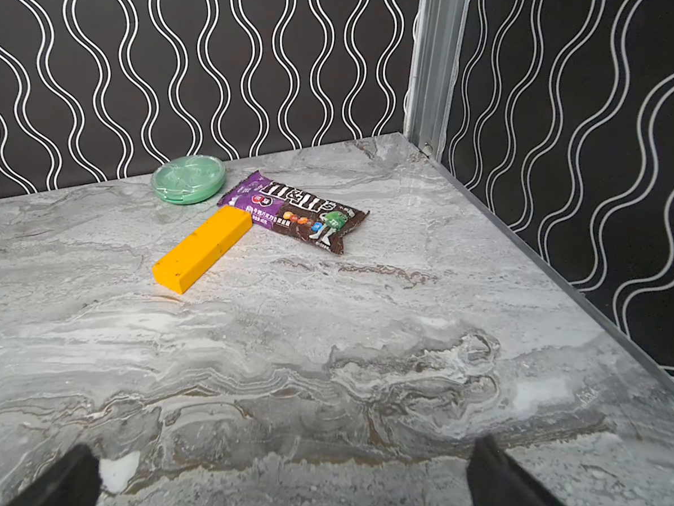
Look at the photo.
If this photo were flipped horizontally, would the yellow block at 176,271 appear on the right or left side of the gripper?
right

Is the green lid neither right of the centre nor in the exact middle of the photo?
yes

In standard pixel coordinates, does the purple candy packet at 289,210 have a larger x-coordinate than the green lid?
yes

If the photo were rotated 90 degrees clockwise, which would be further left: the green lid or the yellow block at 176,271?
the yellow block

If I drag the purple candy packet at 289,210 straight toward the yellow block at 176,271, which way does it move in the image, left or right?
left

